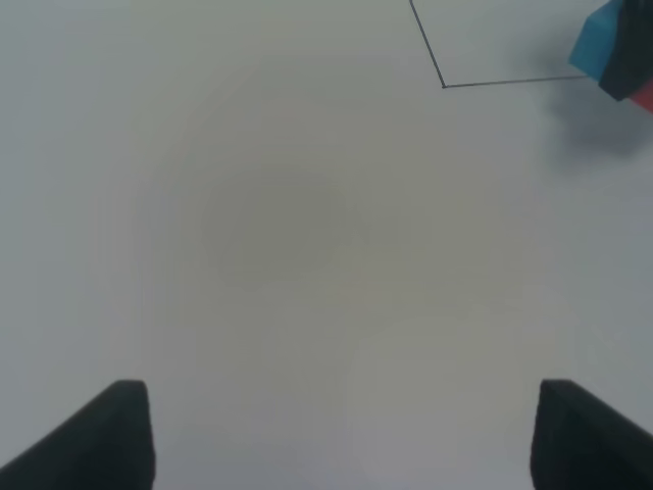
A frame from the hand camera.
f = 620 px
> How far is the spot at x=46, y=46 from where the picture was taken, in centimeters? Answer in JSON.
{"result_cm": 53.8}
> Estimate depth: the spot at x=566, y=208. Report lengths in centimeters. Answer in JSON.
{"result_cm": 45.4}
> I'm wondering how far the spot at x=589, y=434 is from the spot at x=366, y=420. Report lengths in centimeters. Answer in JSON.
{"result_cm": 25.6}
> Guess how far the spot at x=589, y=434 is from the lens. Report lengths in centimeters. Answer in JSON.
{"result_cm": 10.0}
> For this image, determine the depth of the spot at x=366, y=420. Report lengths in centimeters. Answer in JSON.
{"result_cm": 34.7}
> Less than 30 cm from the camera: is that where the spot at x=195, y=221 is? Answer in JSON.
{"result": false}
